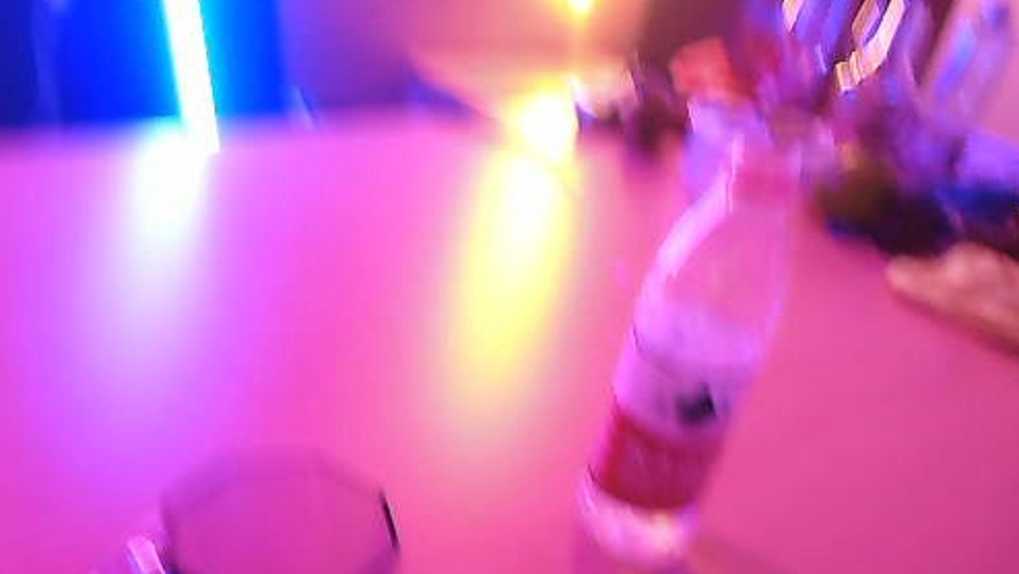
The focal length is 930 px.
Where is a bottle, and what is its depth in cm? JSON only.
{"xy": [714, 285], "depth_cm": 42.8}
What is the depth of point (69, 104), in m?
1.266
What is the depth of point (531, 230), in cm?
86.5
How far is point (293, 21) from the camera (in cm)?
153.8
